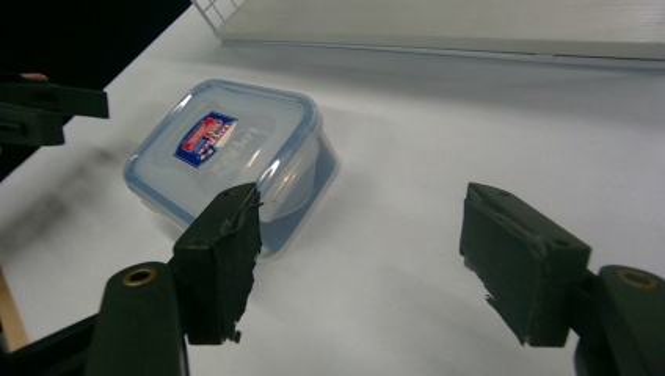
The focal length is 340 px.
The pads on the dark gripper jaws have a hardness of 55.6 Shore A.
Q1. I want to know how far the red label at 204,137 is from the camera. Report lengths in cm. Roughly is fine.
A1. 20 centimeters.

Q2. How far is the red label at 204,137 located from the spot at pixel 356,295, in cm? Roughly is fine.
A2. Estimated: 13 centimeters.

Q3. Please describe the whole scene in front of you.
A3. I see a white surface with a clear, lidded plastic container lying towards the left, marked with a red and blue label. My two dark gripper jaws are open in the foreground, and another dark mechanical part reaches in from the left edge. At the top there is a long pale panel and a bit of white wire grid.

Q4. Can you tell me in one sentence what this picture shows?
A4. A clear plastic container with a lid sits on a white surface, with dark gripper jaws in the foreground.

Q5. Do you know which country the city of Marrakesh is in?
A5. Marrakesh is in Morocco.

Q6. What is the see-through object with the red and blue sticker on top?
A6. A plastic container with a lid

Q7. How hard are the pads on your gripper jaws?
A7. The pads have a hardness of 55.6 Shore A.

